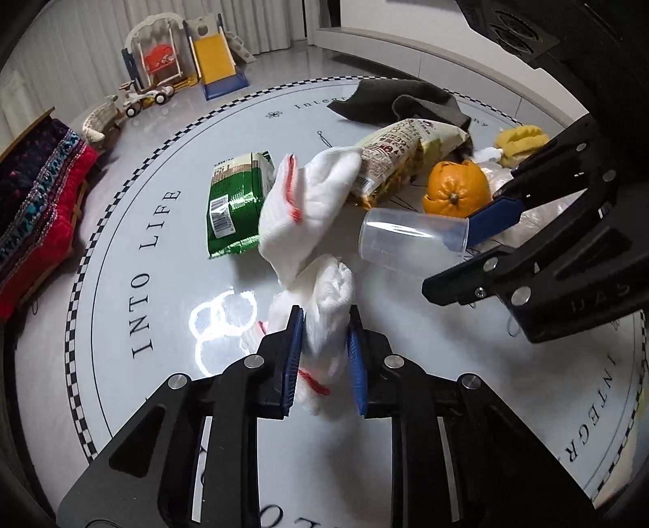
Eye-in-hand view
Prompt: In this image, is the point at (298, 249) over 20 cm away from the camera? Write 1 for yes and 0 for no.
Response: 0

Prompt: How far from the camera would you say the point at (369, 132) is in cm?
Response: 28.3 cm from the camera.

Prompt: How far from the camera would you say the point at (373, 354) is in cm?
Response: Estimated at 8.6 cm.

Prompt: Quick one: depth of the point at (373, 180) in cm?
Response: 16.0 cm, roughly.

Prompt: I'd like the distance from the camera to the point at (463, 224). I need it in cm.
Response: 11.8 cm, roughly.

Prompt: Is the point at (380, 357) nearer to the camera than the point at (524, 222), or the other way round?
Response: Going with the point at (380, 357).

